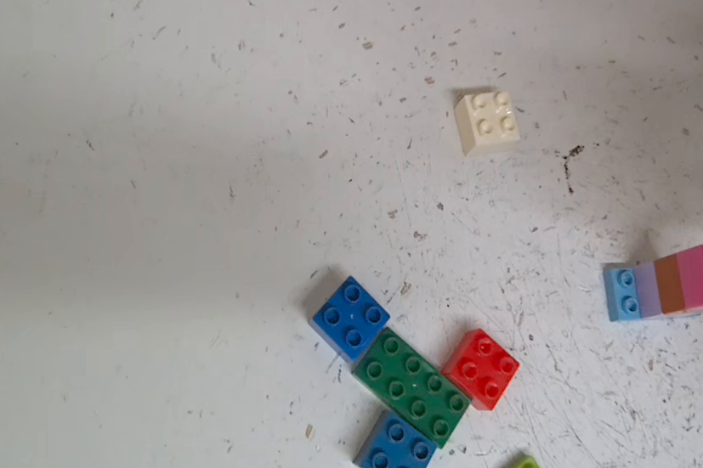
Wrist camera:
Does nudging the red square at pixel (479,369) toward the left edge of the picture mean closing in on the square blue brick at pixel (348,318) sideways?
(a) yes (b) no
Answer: (a) yes
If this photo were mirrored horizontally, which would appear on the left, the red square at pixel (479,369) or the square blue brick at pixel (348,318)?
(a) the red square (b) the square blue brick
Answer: (a) the red square
